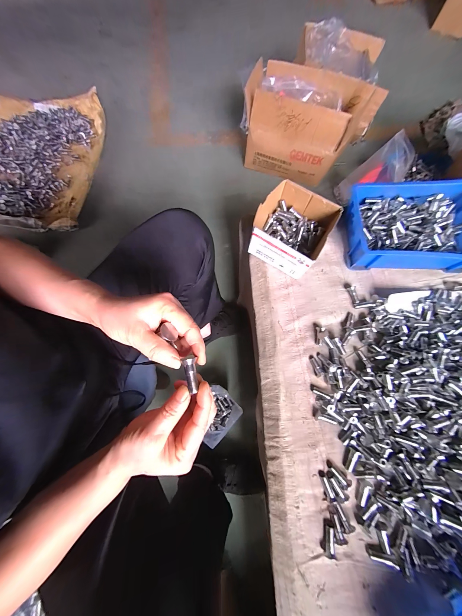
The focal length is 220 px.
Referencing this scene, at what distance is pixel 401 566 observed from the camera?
320mm

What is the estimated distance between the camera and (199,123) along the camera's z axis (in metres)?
1.138

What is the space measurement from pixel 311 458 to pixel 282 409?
0.087 metres

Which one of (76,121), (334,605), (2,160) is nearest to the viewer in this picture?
(334,605)

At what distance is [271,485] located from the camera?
0.369 metres

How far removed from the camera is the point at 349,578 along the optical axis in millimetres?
319

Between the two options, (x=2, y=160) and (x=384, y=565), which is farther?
(x=2, y=160)

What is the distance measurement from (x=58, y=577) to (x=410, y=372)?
0.559m

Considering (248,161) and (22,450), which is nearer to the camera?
(22,450)

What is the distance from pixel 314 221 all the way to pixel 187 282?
0.307 metres

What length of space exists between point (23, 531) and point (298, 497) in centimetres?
35.1

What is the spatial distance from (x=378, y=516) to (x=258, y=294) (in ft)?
1.353

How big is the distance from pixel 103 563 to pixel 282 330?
0.398 metres

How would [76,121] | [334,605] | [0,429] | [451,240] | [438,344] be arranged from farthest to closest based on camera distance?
[76,121], [451,240], [438,344], [334,605], [0,429]

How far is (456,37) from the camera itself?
148.1cm

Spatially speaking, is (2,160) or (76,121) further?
(76,121)

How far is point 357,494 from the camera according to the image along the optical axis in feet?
1.172

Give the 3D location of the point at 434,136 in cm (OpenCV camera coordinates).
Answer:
(100.5, -84.6, 106.5)

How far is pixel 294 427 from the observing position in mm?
376

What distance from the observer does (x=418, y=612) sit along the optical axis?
306 mm

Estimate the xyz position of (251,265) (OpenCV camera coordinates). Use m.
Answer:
(0.045, -0.096, 0.483)

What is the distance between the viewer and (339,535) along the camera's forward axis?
1.059ft

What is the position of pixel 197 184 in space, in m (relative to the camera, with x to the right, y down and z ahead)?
(-0.150, -0.556, 0.972)
